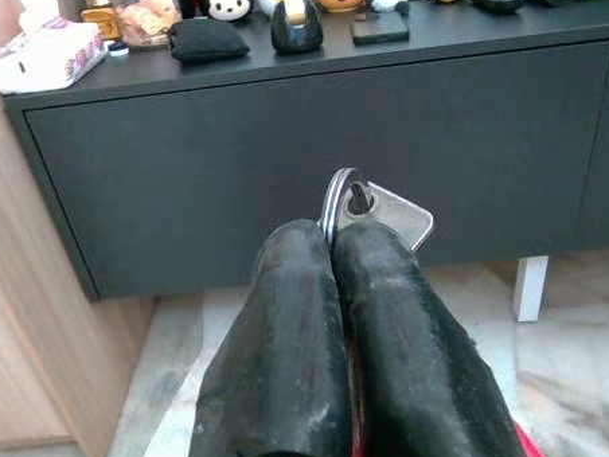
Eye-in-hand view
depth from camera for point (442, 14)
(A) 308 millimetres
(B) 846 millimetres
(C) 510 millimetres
B
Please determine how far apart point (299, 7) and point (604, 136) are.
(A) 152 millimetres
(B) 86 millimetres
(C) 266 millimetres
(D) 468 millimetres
D
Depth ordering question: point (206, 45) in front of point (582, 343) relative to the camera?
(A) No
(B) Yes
B
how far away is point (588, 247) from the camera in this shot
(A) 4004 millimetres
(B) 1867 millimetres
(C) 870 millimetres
C
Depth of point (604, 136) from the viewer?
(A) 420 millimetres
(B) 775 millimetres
B
